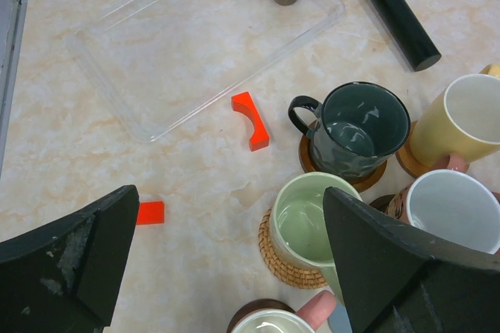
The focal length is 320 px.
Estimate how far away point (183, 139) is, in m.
0.44
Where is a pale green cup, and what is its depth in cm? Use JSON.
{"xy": [298, 234], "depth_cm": 37.3}
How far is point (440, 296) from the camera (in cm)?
6.5
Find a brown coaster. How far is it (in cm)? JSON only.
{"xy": [298, 277], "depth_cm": 35.9}
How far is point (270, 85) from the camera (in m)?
0.47
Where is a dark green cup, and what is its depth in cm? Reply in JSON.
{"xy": [358, 134], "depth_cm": 41.2}
